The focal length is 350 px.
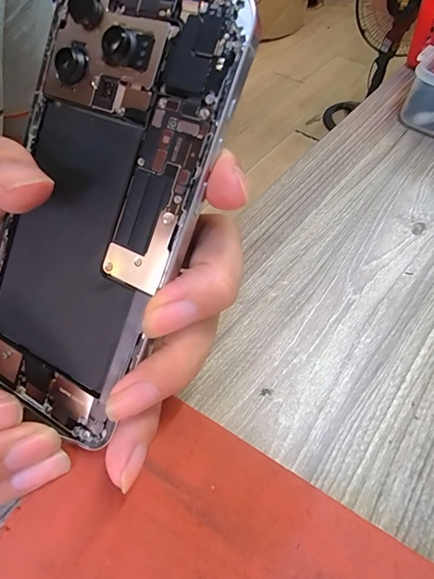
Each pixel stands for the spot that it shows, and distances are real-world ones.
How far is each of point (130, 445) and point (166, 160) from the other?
0.309 feet

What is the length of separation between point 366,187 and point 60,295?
9.47 inches

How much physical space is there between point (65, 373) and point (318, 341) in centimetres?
13.7

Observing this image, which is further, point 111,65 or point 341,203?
point 341,203

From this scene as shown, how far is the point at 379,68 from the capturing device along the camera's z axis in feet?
4.241

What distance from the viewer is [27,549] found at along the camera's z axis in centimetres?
12.1

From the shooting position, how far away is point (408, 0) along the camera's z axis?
1.034 meters

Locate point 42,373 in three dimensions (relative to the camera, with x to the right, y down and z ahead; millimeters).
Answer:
(-69, 32, 136)

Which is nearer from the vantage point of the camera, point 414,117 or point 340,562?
point 340,562

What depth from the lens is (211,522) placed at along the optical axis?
0.413 feet

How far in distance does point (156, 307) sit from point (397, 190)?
0.241 meters

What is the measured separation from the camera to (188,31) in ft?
0.338

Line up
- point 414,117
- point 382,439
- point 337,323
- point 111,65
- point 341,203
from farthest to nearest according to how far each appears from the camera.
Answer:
point 414,117 → point 341,203 → point 337,323 → point 382,439 → point 111,65

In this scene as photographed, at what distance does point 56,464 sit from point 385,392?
0.160m

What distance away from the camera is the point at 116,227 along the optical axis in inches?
4.65

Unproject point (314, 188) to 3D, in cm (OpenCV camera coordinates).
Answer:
(7.7, -8.1, 27.0)

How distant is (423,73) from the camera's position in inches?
10.72

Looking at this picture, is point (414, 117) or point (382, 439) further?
point (414, 117)

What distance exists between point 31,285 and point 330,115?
1728 millimetres

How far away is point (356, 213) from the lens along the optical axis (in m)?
0.256

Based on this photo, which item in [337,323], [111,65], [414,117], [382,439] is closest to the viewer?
[111,65]

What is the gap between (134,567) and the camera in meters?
0.119

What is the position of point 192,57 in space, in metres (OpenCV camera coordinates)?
(-0.008, -0.074, 0.103)
